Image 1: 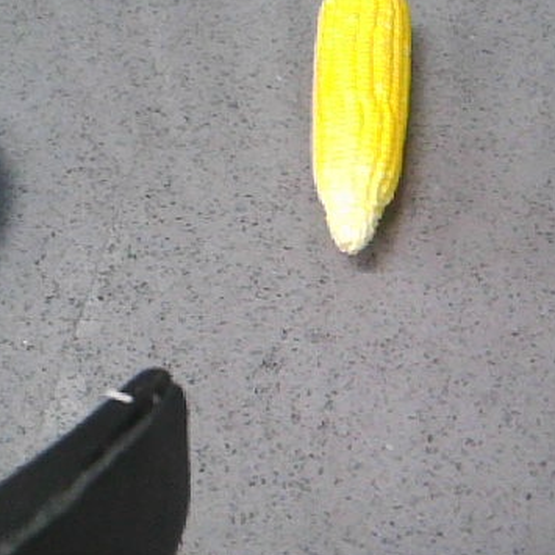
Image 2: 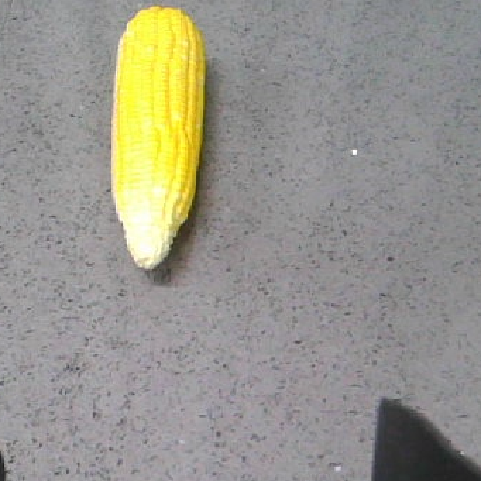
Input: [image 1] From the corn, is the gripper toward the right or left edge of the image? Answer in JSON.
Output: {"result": "right"}
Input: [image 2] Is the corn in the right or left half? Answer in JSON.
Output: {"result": "left"}
